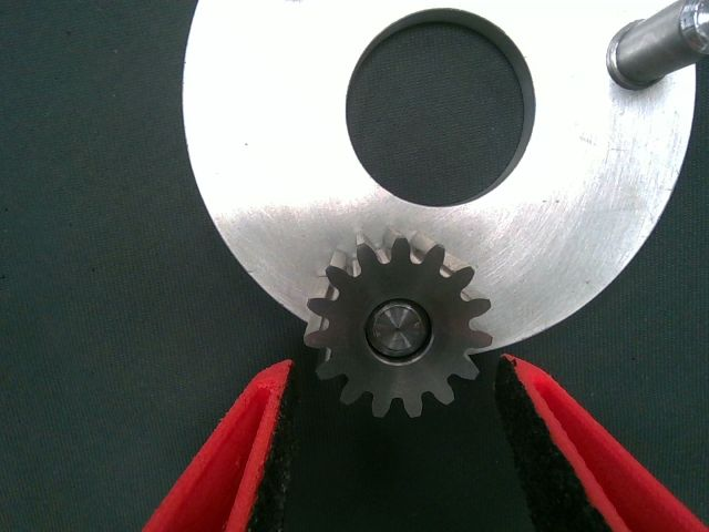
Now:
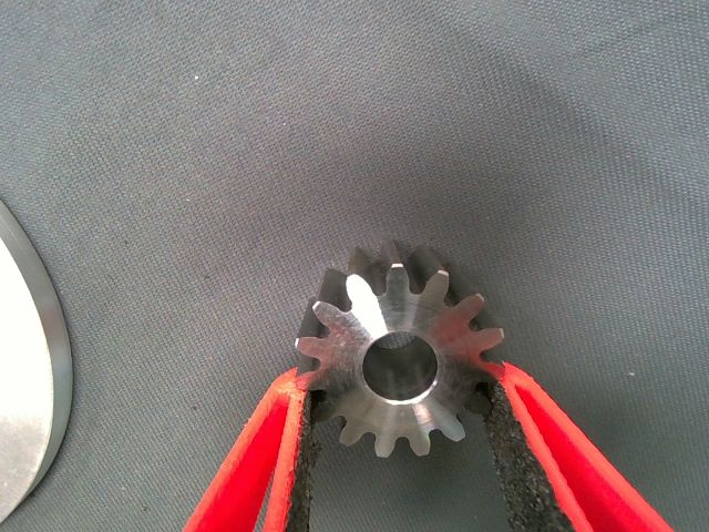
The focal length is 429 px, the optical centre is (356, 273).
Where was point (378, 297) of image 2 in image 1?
moved
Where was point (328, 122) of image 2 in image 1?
out of view
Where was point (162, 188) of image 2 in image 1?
out of view
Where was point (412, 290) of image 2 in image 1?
moved
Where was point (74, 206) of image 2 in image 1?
out of view
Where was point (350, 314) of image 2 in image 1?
moved
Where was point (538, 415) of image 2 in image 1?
on the gripper
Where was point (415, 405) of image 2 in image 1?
moved
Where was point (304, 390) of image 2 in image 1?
on the gripper
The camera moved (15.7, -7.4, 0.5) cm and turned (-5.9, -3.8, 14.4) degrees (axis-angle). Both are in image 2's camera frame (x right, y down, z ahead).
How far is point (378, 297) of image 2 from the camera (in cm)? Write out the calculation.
Match in image 1: it moved, so can't triangulate
Depth by eye ≈ 8.0 cm
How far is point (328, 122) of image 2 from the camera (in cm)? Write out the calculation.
Match in image 1: out of view, so can't triangulate
Depth by eye ≈ 9.4 cm
